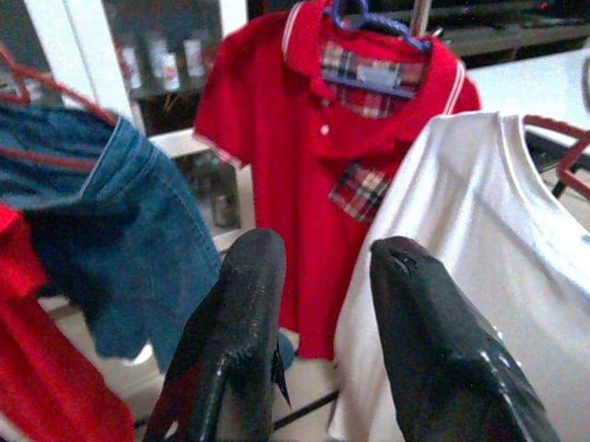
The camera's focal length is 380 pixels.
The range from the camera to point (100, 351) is 54 cm.
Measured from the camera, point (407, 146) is 48 cm away.
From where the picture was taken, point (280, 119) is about 51 cm away.
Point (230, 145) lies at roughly 56 cm from the camera.
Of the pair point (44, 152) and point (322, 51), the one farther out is point (322, 51).
